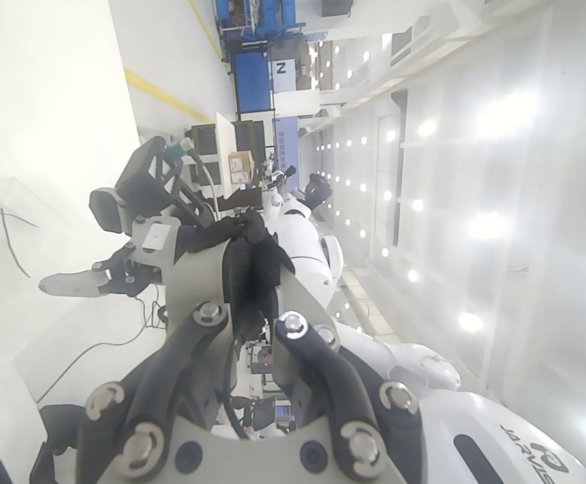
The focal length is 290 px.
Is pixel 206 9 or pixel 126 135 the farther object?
pixel 206 9

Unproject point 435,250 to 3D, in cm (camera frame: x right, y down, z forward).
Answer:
(248.4, 16.4, 554.8)

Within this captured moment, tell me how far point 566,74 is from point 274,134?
13.390 ft

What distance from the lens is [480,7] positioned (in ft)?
14.754

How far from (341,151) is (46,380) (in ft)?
22.086

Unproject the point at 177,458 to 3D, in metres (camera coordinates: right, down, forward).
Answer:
(-0.025, 0.046, 0.058)

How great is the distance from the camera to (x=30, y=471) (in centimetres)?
59.1

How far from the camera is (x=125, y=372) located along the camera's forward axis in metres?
1.579

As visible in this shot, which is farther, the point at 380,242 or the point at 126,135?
the point at 380,242

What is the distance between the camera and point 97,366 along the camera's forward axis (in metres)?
1.353

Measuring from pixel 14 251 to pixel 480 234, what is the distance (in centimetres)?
543.0

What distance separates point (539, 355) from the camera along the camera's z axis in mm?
4083

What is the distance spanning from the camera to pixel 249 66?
5500mm

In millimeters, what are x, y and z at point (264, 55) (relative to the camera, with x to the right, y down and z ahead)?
(-583, -3424, 5445)

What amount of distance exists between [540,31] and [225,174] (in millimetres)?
4471

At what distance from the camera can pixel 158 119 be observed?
7.711 feet

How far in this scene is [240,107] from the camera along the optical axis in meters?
5.721

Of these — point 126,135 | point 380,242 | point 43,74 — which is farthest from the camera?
point 380,242

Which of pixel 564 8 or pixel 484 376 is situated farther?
pixel 484 376

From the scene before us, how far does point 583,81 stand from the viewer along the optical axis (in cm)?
363.3

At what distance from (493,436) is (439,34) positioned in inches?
234.72

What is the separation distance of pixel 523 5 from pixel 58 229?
5755mm

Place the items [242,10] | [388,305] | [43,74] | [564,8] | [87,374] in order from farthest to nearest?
[388,305]
[242,10]
[564,8]
[87,374]
[43,74]
